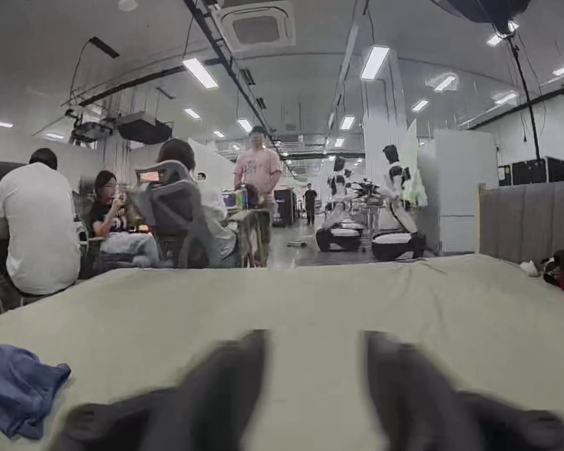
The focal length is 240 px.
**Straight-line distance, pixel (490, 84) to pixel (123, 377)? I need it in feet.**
30.3 ft

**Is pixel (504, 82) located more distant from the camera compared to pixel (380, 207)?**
yes

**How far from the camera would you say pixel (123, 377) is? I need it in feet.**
1.1 ft

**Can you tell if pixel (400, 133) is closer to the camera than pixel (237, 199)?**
no

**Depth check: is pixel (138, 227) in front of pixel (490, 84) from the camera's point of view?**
yes

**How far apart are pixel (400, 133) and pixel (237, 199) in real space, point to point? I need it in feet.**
16.6 ft

